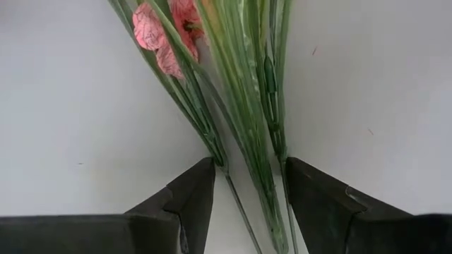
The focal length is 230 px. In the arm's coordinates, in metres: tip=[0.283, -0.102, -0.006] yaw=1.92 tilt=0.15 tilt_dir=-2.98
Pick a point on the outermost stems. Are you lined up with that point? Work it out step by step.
Outermost stems: at (220, 164)
Where the gripper would land: (248, 167)
Error right in the image ≈ -0.013 m
Error up in the image ≈ 0.002 m
Image right, in the arm's axes = (cos(yaw), sin(yaw)) = (cos(1.92), sin(1.92)) = (-0.342, 0.940)
Image up, in the arm's axes = (-sin(yaw), cos(yaw)) = (-0.940, -0.342)
Move = error right × image right + error up × image up = -0.013 × (-0.342, 0.940) + 0.002 × (-0.940, -0.342) = (0.003, -0.013) m
Goal = tip + move = (0.283, -0.102) + (0.003, -0.013) = (0.286, -0.115) m
Distance to move = √(0.003² + (-0.013)²) = 0.013 m
Lined up (within 0.02 m)? 0.013 < 0.02, so yes
